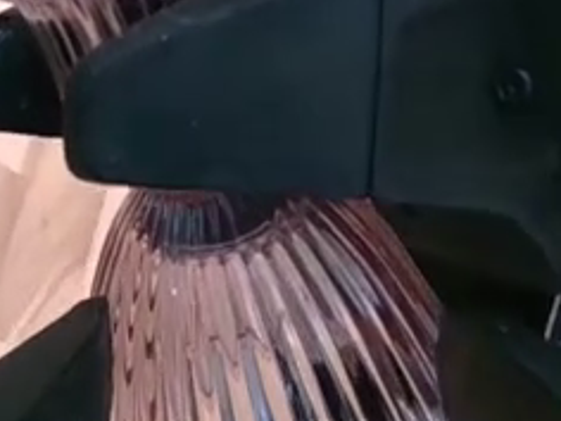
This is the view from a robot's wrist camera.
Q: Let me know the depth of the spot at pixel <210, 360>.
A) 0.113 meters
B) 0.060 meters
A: A) 0.113 meters
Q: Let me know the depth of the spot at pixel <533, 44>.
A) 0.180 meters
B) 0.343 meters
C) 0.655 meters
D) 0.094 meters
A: D) 0.094 meters
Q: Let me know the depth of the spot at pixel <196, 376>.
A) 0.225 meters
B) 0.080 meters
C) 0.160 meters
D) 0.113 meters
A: D) 0.113 meters
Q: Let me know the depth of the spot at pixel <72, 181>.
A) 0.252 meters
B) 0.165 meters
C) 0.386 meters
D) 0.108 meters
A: C) 0.386 meters
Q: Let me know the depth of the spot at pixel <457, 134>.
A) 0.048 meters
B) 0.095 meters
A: B) 0.095 meters
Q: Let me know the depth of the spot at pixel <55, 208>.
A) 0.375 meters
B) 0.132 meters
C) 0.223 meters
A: A) 0.375 meters
